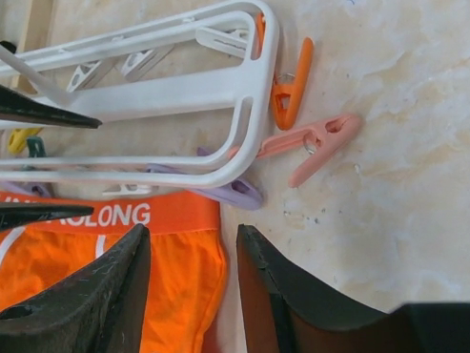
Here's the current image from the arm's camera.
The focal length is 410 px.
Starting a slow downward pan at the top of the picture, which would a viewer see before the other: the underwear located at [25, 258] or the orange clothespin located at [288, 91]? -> The orange clothespin
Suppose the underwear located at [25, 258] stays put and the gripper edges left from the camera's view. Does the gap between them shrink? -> Yes
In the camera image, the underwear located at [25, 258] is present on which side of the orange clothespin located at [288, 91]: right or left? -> Left
